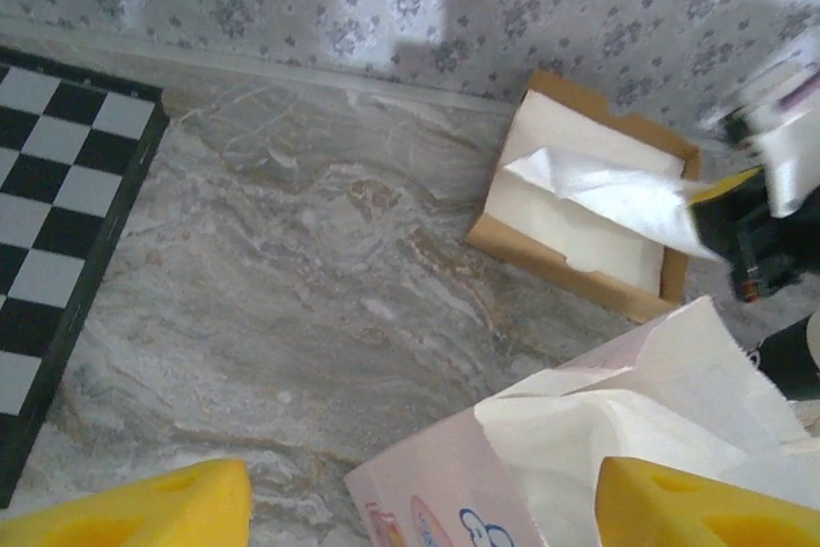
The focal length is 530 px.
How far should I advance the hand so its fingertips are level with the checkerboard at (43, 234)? 31.2 centimetres
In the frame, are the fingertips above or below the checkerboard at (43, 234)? below
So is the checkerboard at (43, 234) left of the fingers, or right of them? left
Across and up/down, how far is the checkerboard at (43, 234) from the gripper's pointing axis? left by 29.2 centimetres and down by 6.5 centimetres
